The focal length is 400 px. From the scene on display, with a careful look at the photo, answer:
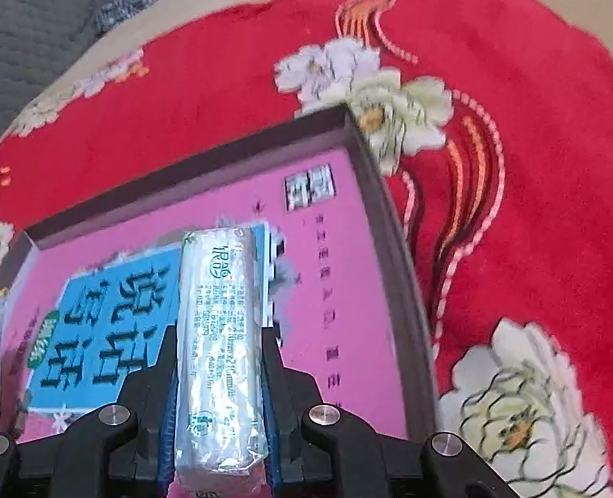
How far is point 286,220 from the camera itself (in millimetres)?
231

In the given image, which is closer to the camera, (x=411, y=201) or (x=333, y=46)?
(x=411, y=201)

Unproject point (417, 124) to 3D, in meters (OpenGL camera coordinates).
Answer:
(0.076, 0.080, -0.248)

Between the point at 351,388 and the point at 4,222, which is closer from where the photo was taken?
the point at 351,388

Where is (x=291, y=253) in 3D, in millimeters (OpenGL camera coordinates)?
(-8, -2, -213)

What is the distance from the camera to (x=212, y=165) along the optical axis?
0.267 m

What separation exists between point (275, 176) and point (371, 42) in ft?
0.610

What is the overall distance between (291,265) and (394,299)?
0.205 ft

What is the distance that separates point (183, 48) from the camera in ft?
1.567

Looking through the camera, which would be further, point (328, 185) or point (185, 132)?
point (185, 132)

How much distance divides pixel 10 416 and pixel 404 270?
0.248 m

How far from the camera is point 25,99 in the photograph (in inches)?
29.67

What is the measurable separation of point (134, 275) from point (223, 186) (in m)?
0.087

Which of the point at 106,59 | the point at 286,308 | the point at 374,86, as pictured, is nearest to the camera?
the point at 286,308

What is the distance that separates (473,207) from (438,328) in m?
0.071

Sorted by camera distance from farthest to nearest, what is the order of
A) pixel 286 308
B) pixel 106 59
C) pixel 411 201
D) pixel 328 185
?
1. pixel 106 59
2. pixel 328 185
3. pixel 411 201
4. pixel 286 308

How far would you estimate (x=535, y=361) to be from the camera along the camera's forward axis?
126mm

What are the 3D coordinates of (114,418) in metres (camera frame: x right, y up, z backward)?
(-0.037, -0.035, -0.069)

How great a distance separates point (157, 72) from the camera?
460mm

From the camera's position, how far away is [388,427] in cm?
13.5

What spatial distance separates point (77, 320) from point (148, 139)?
204 mm

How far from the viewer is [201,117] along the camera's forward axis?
35.4 cm

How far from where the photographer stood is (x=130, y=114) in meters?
0.412
